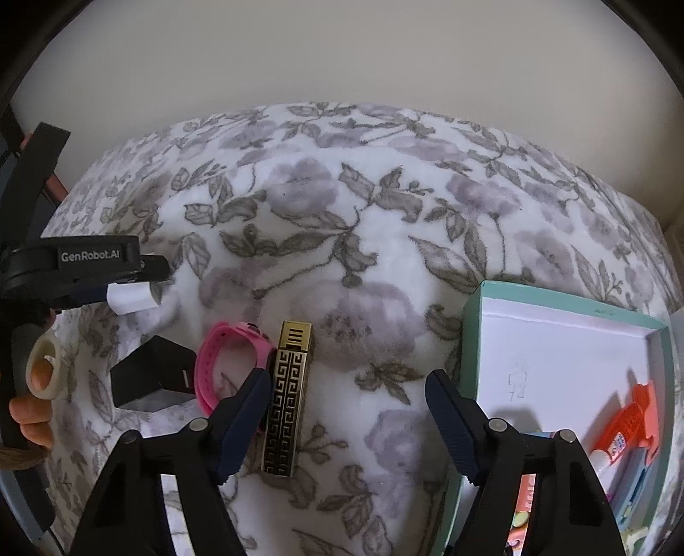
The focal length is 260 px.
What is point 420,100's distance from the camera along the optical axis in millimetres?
254

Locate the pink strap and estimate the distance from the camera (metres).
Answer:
(227, 355), 0.147 metres

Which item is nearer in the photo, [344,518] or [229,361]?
[344,518]

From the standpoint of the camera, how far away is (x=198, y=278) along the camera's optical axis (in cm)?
17.3

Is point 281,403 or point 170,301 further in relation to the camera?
point 170,301

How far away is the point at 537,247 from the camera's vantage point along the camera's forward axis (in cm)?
16.5

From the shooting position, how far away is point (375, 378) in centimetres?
13.8

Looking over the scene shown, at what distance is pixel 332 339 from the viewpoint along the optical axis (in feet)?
0.488

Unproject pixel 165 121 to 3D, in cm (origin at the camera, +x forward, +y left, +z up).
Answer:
(33.8, 36.5, 36.1)

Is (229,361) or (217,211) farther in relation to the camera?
(217,211)

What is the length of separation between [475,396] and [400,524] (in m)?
0.083

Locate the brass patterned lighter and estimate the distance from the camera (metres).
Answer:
(287,398), 0.118 metres

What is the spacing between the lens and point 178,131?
0.312 meters

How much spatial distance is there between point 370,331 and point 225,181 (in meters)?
0.197

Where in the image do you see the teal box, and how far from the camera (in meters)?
(470, 325), 0.127 meters

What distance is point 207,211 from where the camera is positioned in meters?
0.202

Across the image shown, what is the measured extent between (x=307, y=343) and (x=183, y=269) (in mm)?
128

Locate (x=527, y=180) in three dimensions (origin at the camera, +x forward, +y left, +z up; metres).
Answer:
(0.200, -0.183, 0.123)

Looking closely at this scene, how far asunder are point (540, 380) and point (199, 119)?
0.556m

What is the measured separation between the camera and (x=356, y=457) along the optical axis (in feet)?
0.395
